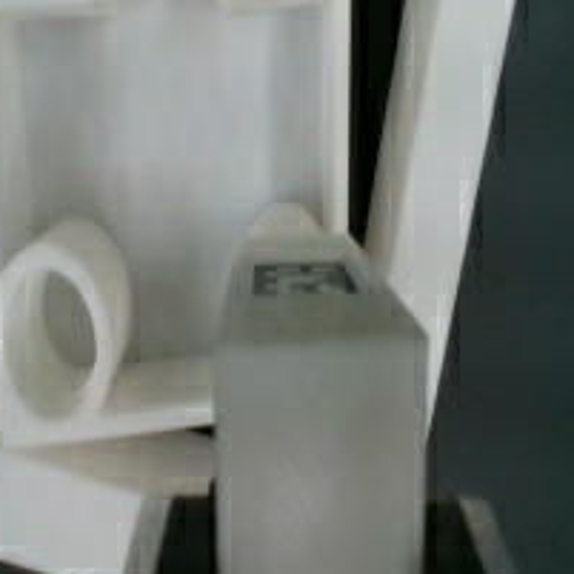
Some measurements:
Question: Order the white post at (315, 404) and pixel (204, 201) by distance to the camera: which is closest?
Answer: white post at (315, 404)

Question: So how far away from us is pixel (124, 241) in this picture (millimeters)? Roughly is fine.
Answer: 153

Question: Let me know whether pixel (395, 132) is farther from the camera than 80mm.
Answer: yes

Question: Quick one: depth of pixel (184, 278) (millimeters)? Roughly is fine.
Answer: 157

